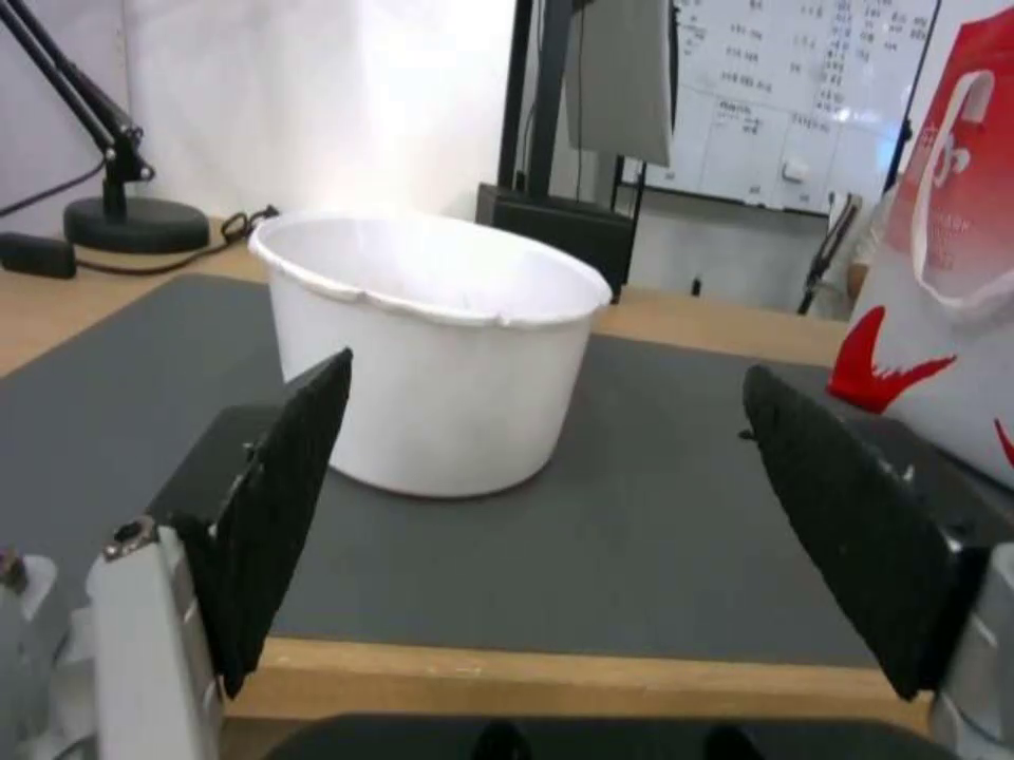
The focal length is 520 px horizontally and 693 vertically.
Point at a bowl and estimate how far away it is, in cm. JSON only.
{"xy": [434, 348], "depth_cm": 26.3}
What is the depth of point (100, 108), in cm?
57.3
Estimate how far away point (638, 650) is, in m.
0.244
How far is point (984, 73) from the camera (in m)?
0.390
